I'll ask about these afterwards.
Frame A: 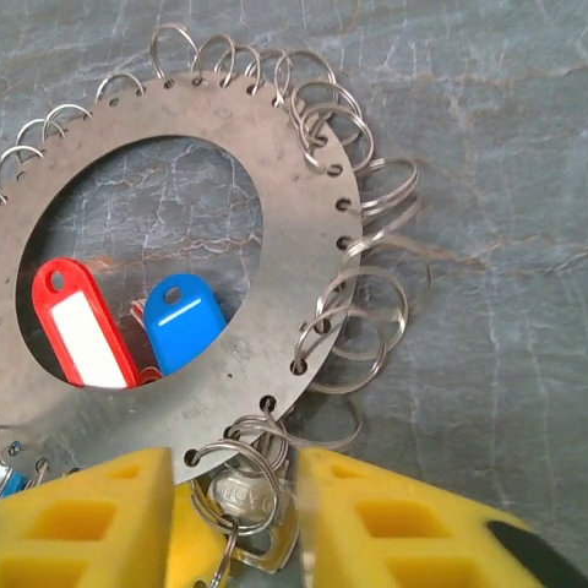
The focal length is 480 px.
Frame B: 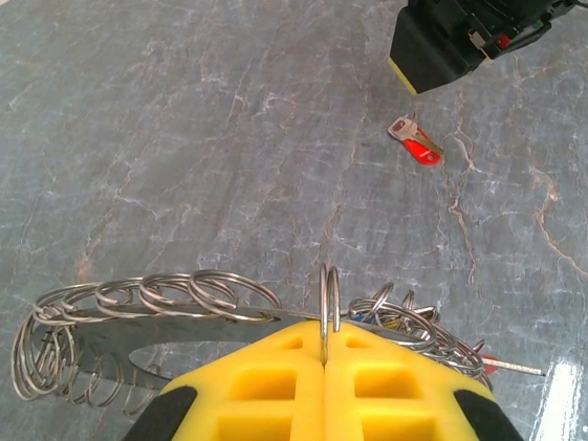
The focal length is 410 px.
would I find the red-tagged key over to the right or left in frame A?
left
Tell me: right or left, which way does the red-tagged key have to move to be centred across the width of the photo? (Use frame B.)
left
